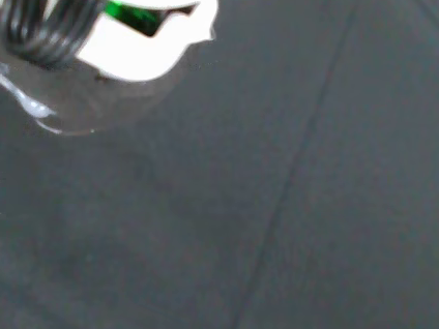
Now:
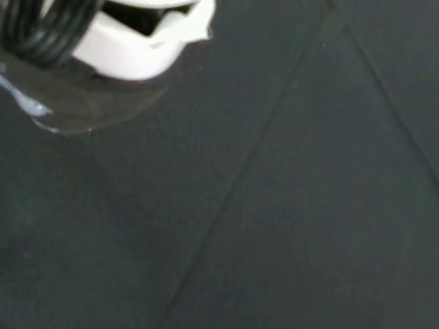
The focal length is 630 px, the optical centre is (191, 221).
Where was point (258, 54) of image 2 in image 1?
[302, 19]
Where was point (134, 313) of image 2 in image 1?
[209, 304]
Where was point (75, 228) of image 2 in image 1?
[135, 225]
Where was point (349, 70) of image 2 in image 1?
[407, 19]
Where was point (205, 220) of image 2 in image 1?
[271, 199]
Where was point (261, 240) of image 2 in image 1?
[335, 211]
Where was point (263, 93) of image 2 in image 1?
[314, 58]
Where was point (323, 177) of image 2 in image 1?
[395, 136]
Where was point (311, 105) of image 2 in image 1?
[369, 62]
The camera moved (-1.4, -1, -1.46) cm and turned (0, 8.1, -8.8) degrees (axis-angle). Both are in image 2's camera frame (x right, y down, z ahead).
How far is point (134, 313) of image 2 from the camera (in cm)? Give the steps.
Match in image 1: (209, 304)
Lens distortion: small
Corrected for the turn = (209, 304) rotated by (0, -8.1, 8.8) degrees = (107, 300)
Parallax in x = 107 − 134 = -27 px
Pixels from centre = 107 − 191 = -84 px
Depth = (focal length × move right − pixels from centre × move ahead) ÷ parallax = (630 × (-1.4) − (-84) × (-1.46)) ÷ (-27) = (-882 − 122.64) ÷ (-27) = -1004.64 ÷ (-27) = 37.2 cm
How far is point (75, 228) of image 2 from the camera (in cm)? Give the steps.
Match in image 1: (135, 225)
Lens distortion: small
Corrected for the turn = (135, 225) rotated by (0, -8.1, 8.8) degrees = (44, 209)
Parallax in x = 44 − 75 = -31 px
Pixels from centre = 44 − 191 = -147 px
Depth = (focal length × move right − pixels from centre × move ahead) ÷ parallax = (630 × (-1.4) − (-147) × (-1.46)) ÷ (-31) = (-882 − 214.62) ÷ (-31) = -1096.62 ÷ (-31) = 35.4 cm
